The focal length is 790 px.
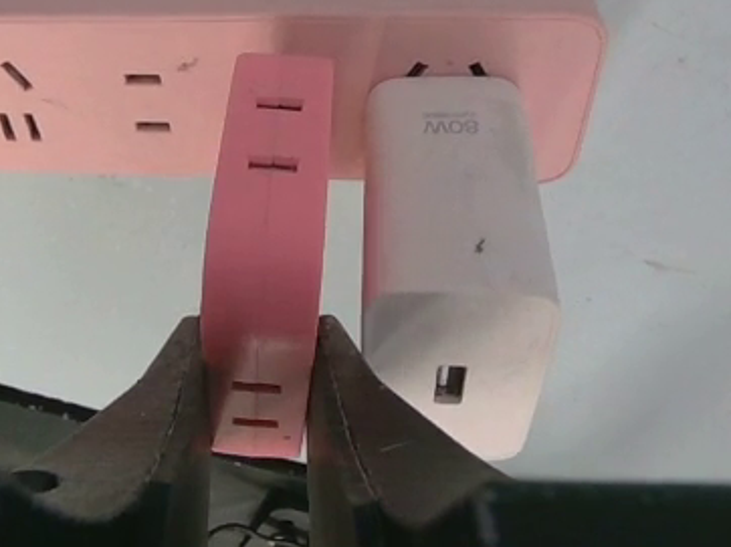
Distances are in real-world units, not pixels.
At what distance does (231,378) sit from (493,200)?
0.05m

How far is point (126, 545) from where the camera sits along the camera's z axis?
0.05 m

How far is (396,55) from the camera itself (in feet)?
0.51

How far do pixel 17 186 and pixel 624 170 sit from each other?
0.17 metres

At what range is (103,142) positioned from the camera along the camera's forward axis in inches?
6.90

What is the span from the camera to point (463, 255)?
0.13 meters

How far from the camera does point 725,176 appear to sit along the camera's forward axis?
0.21 metres

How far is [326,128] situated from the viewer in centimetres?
12.8

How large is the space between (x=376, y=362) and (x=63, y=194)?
132 millimetres

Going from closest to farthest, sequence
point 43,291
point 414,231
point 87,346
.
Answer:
point 414,231 < point 43,291 < point 87,346

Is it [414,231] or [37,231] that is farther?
[37,231]

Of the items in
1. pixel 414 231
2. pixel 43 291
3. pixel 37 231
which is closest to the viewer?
pixel 414 231

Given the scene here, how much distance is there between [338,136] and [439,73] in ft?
0.08

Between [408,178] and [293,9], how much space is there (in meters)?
0.04

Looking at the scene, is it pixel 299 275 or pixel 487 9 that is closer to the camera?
pixel 299 275

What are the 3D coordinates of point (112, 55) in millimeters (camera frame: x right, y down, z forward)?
(-53, -46, 158)

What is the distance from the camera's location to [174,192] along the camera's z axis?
0.731 ft

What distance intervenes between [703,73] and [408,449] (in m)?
0.14

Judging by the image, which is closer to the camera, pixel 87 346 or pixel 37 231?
pixel 37 231

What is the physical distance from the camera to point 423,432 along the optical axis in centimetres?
8.9

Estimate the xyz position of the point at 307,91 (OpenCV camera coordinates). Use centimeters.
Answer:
(-1.0, -3.1, 13.4)

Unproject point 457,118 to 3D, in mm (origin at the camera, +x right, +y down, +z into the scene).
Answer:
(17, -29, 147)

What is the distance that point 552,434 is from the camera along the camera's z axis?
31.4cm
